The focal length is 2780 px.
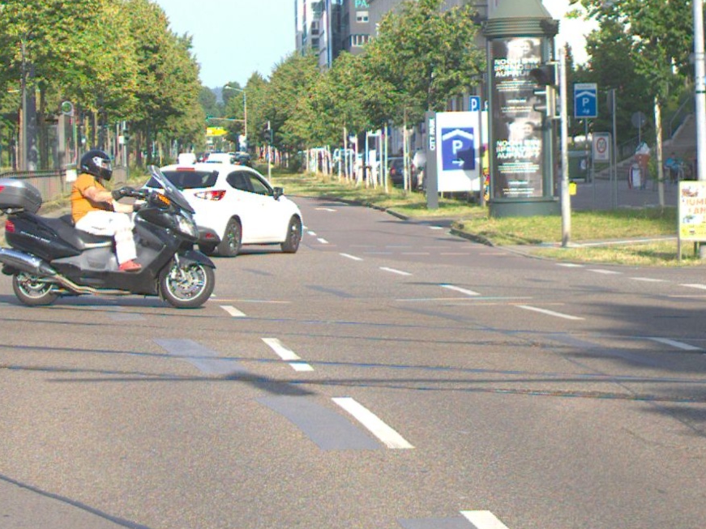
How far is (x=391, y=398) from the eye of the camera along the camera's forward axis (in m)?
16.6

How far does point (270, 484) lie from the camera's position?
12.5 meters

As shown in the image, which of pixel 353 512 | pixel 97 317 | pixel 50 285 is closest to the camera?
pixel 353 512

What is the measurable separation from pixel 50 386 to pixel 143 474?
15.5 feet

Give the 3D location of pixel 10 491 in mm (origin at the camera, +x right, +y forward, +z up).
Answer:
(-1503, 12166, -989)

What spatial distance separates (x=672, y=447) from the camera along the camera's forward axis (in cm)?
1412

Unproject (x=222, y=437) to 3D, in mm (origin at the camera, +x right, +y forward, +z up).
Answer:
(-673, 14365, -885)

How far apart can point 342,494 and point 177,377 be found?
6.54 metres

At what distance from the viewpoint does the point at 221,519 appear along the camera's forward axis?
37.0 feet

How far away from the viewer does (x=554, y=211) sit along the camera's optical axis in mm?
59544

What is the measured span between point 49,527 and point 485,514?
1786 mm

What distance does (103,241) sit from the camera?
27471 mm

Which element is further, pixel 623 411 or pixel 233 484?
pixel 623 411

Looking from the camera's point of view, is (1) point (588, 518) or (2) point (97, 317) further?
(2) point (97, 317)

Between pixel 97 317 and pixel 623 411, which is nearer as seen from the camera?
pixel 623 411

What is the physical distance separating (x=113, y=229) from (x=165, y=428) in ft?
40.5

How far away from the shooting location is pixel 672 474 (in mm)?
12848

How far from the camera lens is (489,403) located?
16.3 metres

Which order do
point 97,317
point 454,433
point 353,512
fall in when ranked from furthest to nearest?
point 97,317, point 454,433, point 353,512

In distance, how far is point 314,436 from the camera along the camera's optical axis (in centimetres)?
1434

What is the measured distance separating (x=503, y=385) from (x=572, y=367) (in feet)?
4.79

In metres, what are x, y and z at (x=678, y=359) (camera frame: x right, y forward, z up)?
(2.28, 19.60, -0.66)

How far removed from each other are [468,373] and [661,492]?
21.2 ft
